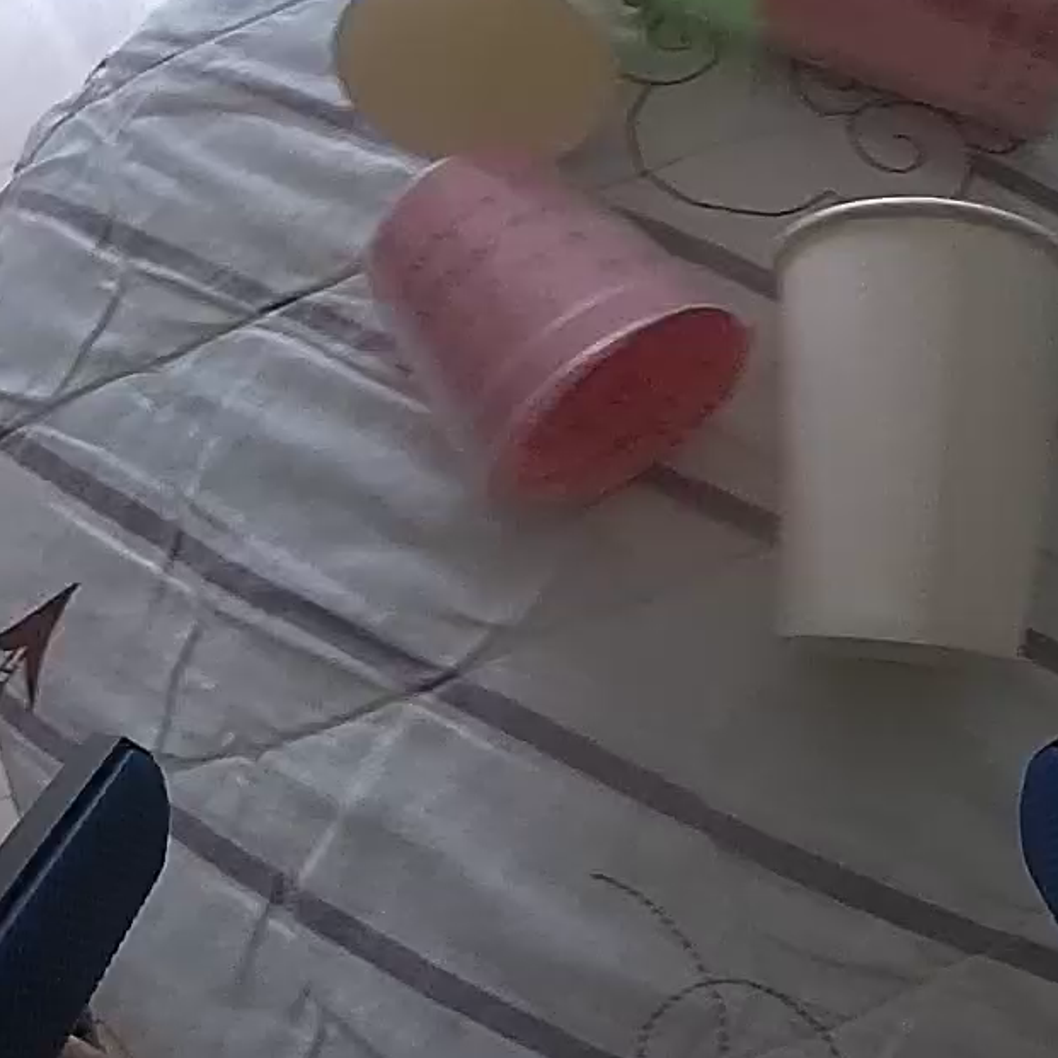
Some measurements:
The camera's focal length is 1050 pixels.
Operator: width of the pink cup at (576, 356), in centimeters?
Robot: 5.5 centimeters
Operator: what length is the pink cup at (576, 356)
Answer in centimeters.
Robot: 8.4 centimeters
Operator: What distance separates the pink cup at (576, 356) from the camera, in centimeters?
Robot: 19.4 centimeters
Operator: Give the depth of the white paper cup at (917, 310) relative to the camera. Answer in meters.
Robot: 0.197 meters
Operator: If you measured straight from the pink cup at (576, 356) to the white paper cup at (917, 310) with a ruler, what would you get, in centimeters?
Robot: 6.7 centimeters
